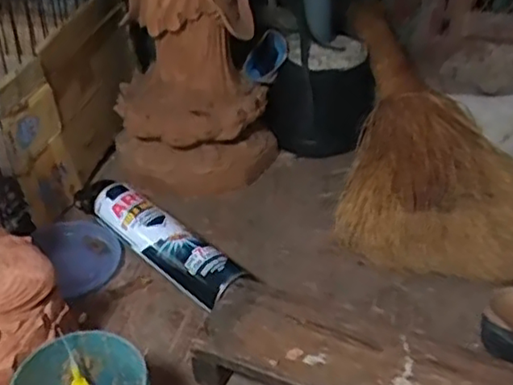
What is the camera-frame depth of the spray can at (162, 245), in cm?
78.1
